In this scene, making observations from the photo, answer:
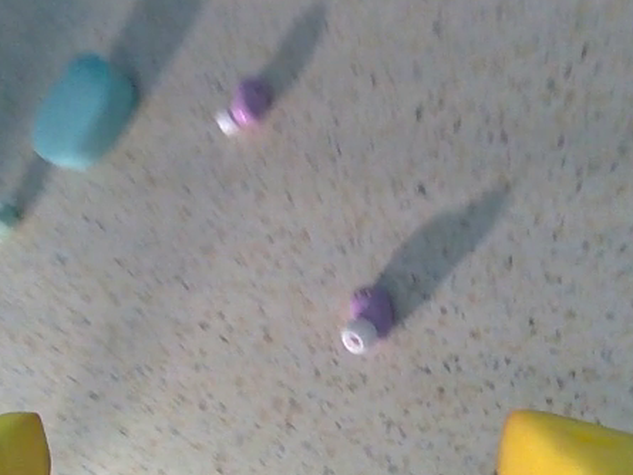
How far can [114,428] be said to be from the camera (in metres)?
0.254

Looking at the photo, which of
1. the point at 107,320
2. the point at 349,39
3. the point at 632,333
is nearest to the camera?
the point at 632,333

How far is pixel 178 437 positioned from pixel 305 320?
0.079 m

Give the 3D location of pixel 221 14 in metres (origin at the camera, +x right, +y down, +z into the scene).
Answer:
(-0.048, -0.111, 0.273)

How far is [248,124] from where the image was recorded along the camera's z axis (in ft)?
0.816

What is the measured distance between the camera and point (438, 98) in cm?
22.5

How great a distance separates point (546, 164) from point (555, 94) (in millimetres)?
26

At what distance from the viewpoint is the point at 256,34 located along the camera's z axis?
26.3cm

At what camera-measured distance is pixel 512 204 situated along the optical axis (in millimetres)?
209

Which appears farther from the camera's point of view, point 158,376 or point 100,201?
point 100,201

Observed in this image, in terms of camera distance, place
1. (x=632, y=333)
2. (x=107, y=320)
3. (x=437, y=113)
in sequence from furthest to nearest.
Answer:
(x=107, y=320), (x=437, y=113), (x=632, y=333)

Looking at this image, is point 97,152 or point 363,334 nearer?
point 363,334

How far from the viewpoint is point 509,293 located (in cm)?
20.4

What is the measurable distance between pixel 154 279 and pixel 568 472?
0.215 meters

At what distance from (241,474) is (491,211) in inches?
5.69

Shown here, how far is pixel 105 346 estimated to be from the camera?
0.867 feet

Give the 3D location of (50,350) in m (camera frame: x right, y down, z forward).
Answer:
(-0.138, 0.059, 0.277)

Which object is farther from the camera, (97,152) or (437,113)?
(97,152)

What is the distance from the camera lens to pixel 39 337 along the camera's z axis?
11.07 inches

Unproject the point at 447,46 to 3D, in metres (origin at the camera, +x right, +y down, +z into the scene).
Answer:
(0.052, -0.077, 0.228)

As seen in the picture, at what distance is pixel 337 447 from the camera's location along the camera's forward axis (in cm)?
21.6

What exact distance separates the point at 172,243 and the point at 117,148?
0.215ft

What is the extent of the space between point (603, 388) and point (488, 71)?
12.0cm
